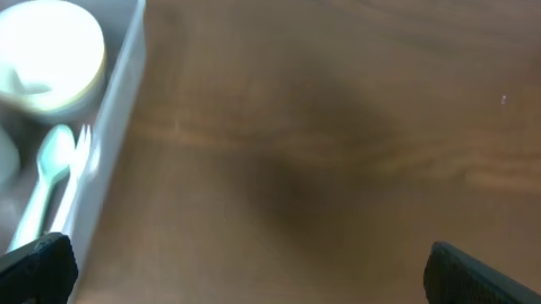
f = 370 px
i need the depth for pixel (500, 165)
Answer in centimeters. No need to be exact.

Its depth is about 45 cm.

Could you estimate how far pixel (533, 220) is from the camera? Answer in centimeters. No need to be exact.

Its depth is about 42 cm.

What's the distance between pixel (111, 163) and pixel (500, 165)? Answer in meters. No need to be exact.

~0.44 m

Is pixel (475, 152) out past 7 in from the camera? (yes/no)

Yes.

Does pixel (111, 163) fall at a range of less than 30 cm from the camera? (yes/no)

No.

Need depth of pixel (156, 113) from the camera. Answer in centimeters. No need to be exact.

Pixel (156, 113) sits about 40 cm away.

